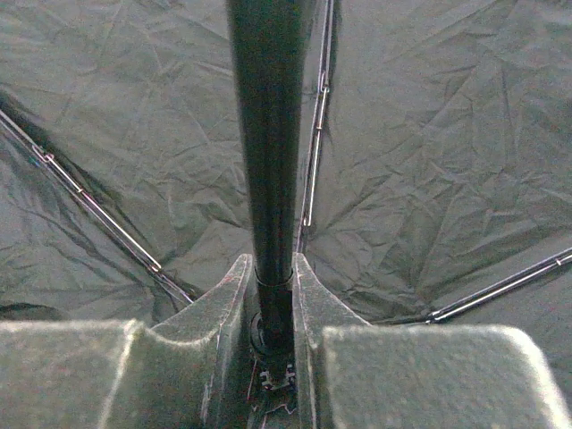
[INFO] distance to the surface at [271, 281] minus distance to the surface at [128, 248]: -20.3 cm.
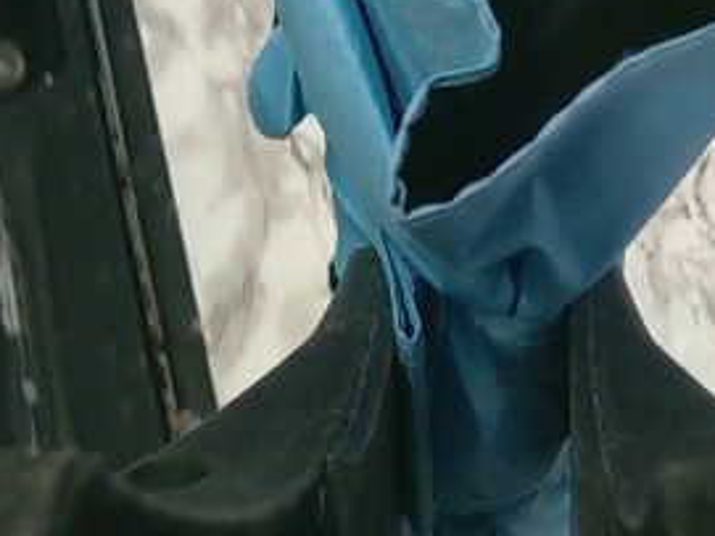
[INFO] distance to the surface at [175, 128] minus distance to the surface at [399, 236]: 44.2 cm.
